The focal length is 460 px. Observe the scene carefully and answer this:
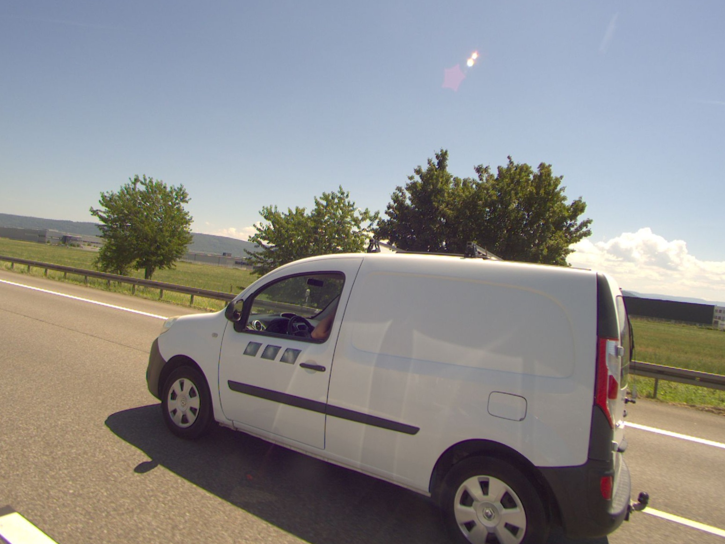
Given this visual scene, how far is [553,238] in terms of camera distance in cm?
1684

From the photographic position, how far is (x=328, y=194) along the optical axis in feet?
70.6

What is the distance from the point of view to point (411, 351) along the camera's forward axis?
318 centimetres

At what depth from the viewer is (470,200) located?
57.6ft

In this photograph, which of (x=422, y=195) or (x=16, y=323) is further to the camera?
(x=422, y=195)

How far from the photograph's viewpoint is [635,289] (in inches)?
103

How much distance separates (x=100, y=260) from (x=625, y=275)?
3100 centimetres

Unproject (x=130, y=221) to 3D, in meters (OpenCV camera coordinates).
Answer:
(-14.30, -3.00, 28.11)

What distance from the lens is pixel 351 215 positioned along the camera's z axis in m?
22.4

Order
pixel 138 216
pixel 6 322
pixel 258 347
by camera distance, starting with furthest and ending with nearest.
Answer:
pixel 138 216 → pixel 6 322 → pixel 258 347

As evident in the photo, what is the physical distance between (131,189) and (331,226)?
55.3 ft

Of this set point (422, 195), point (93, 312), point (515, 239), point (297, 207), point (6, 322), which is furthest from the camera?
point (297, 207)

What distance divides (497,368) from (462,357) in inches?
8.7

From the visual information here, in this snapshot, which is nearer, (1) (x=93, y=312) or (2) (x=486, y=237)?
(1) (x=93, y=312)

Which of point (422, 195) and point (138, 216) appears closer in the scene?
point (422, 195)

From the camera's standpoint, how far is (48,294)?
15751 mm

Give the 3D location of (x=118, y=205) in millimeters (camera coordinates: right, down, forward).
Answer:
(-14299, -3742, 26688)

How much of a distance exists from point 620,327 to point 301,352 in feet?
6.82

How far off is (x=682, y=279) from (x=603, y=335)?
484 millimetres

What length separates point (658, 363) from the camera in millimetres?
2462

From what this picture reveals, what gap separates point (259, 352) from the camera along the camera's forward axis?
3.63 meters

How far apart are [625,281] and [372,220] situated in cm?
1821

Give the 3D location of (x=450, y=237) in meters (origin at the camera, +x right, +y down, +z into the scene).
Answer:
(3.37, -1.28, 17.91)
